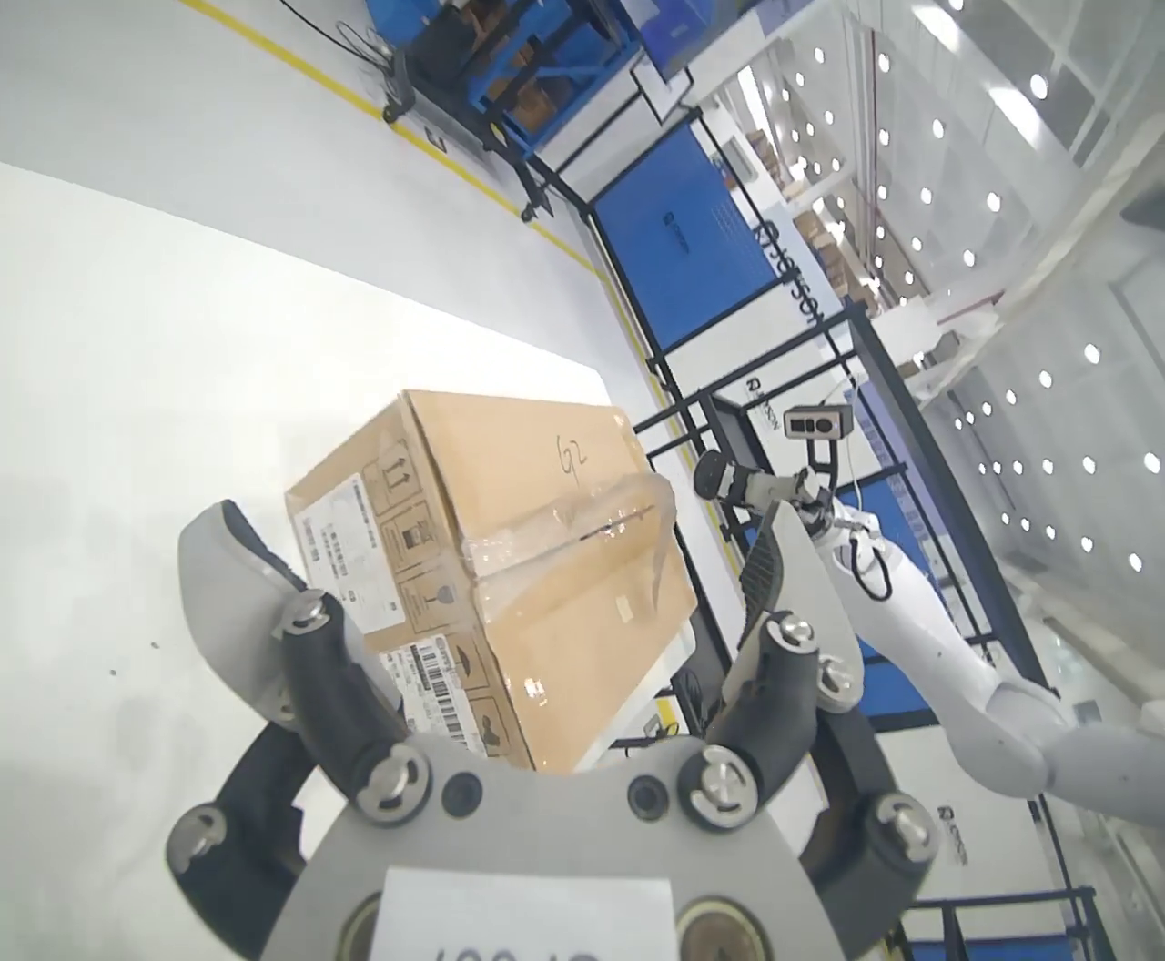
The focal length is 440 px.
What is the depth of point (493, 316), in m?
1.978
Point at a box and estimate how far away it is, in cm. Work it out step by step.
Pixel: (499, 549)
Edges: (397, 398), (619, 714)
Span in the image = sqrt((619 - 397)**2 + (714 - 398)**2) = 386 px
True span ~ 24.8 cm
Depth = focal length * true span / span in the image = 440 * 24.8 / 386 = 28.3 cm
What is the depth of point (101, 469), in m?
0.252
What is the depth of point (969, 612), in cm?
237.1
